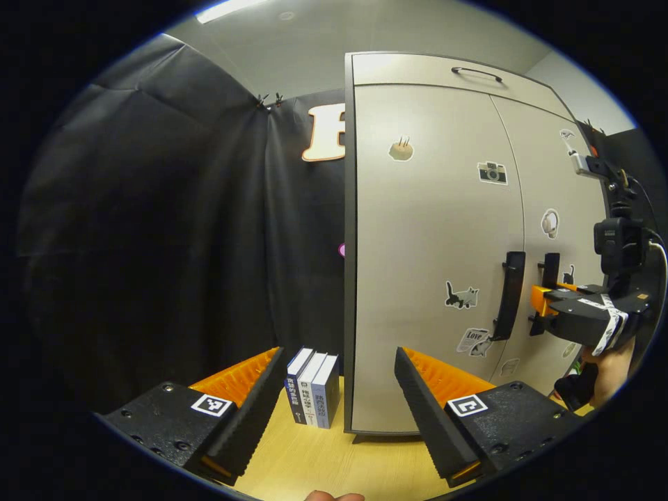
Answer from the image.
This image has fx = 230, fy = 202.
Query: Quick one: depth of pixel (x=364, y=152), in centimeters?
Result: approx. 29.6 centimeters
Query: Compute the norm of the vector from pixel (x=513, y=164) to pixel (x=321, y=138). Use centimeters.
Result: approx. 69.0 centimeters
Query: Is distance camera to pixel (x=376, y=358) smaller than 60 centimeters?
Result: yes
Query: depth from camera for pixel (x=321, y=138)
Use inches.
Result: approx. 29.3 inches
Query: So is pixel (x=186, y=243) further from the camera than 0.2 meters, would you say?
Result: yes
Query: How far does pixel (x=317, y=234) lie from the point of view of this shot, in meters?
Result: approx. 0.769 meters
